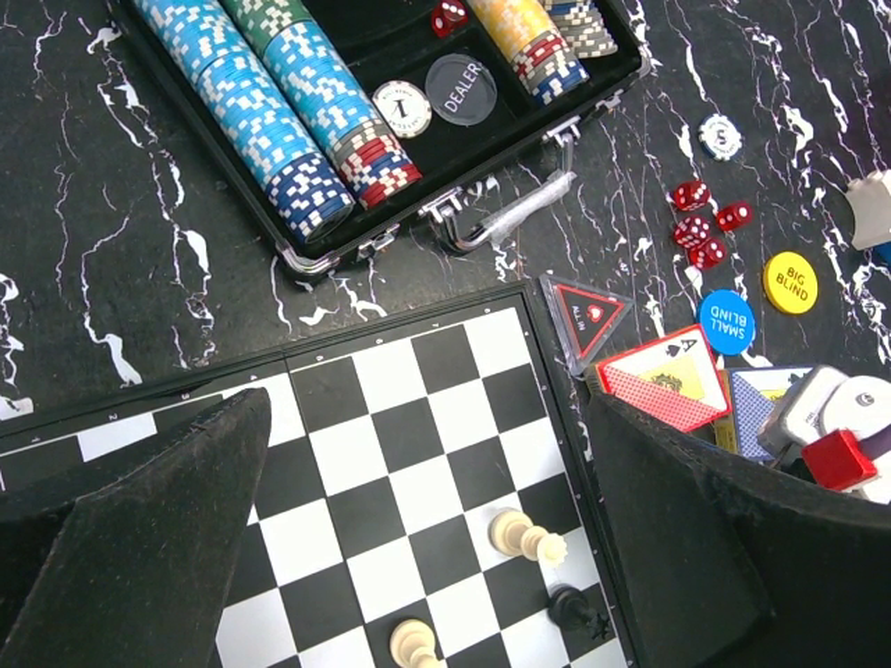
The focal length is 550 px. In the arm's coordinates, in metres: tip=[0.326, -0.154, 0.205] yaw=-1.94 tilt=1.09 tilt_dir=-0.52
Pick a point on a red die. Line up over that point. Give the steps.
Red die: at (691, 195)
Where the gripper would land: (346, 426)
Offset right in the picture ≈ 0.247 m
Offset up in the picture ≈ 0.173 m
Picture right, in the arm's axes = (cos(yaw), sin(yaw)) = (cos(-1.94), sin(-1.94)) = (-0.361, -0.933)
Picture up, in the arm's axes = (-sin(yaw), cos(yaw)) = (0.933, -0.361)
Move = offset right · picture right + offset up · picture up = 0.247 · (-0.361, -0.933) + 0.173 · (0.933, -0.361) = (0.072, -0.293) m
New position = tip + move = (0.326, -0.154) + (0.072, -0.293) = (0.398, -0.447) m
Length of the move = √(0.072² + (-0.293)²) = 0.302 m
Lined up before moving (within 0.02 m)? 0.302 ≥ 0.02, so no
